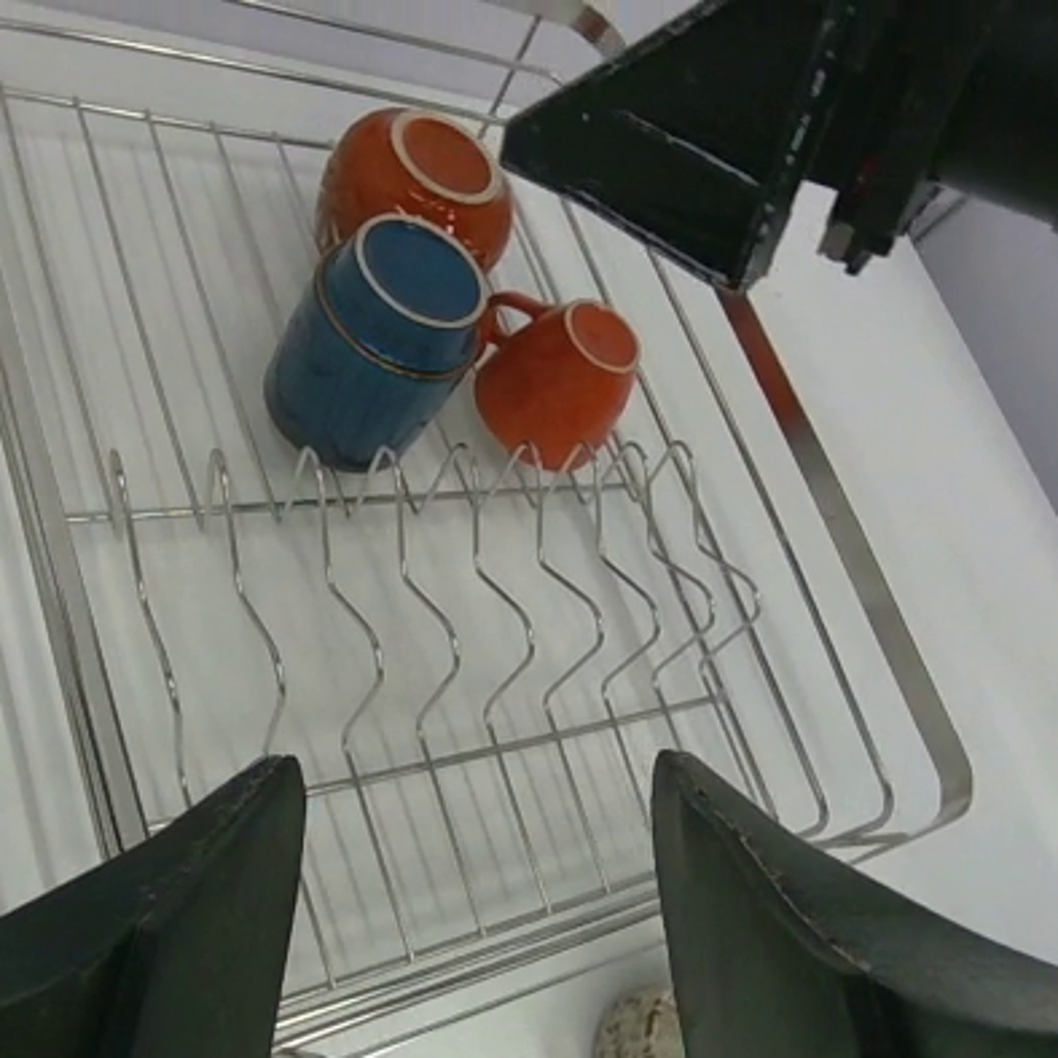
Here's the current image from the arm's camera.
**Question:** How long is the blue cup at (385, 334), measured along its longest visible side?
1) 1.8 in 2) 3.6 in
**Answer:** 2

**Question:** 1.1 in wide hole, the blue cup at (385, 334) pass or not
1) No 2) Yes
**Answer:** 1

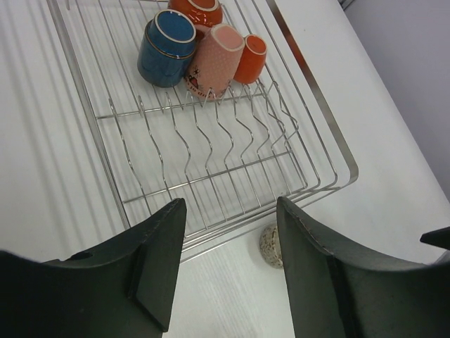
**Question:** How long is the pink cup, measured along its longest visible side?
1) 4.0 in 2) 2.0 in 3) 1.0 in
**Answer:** 1

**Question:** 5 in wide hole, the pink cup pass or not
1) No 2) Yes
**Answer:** 2

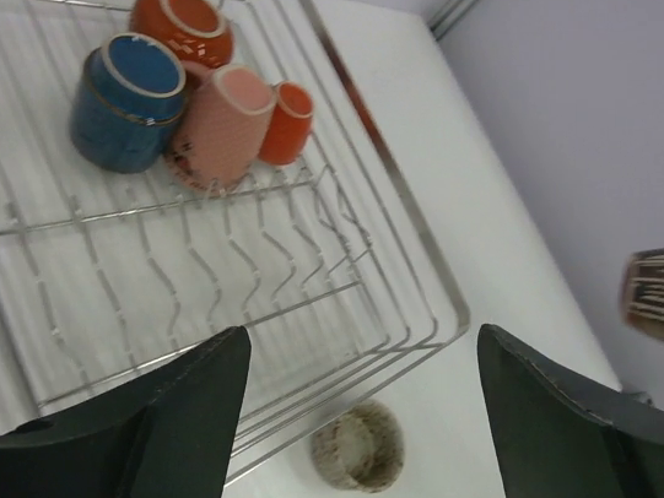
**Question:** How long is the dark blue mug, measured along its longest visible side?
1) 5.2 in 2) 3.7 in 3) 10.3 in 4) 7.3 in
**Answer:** 2

